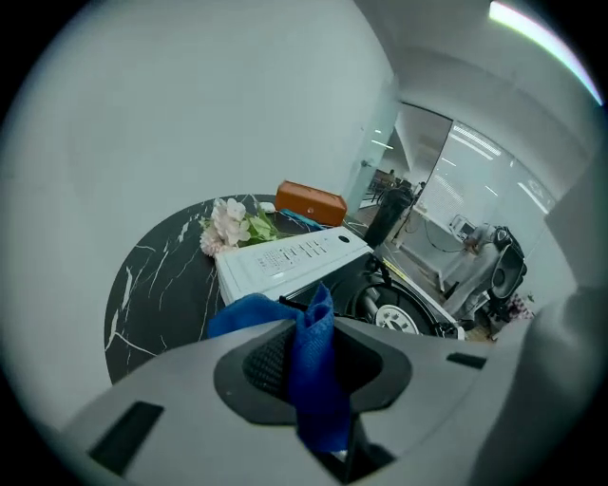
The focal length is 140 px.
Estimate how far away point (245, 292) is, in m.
0.128
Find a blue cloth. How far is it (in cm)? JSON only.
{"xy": [311, 355], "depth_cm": 8.2}
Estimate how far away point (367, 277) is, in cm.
19.7
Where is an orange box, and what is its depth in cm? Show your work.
Pixel: (317, 205)
Edges: (276, 193), (345, 214)
Size in the image = √((345 − 276)² + (214 − 193)²) = 72 px
Physical size ≈ 24.5 cm
Distance = focal length × physical size ÷ size in the image = 140 × 24.5 ÷ 72 = 47.6 cm
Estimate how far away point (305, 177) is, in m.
1.180
